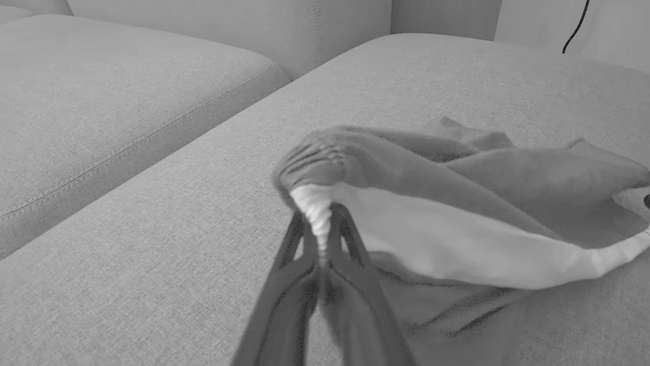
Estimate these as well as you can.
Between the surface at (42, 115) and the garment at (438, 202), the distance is sixty-two centimetres.
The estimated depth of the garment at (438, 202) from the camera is twelve centimetres.
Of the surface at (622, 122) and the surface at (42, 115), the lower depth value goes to the surface at (622, 122).
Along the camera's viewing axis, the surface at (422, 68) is forty-nine centimetres out.
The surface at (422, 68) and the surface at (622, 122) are twenty-four centimetres apart.
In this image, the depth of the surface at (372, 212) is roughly eleven centimetres.
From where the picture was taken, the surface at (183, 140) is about fifty-four centimetres away.
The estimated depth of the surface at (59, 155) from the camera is forty-five centimetres.
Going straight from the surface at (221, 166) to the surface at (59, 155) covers twenty-seven centimetres.
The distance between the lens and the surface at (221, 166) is thirty-five centimetres.
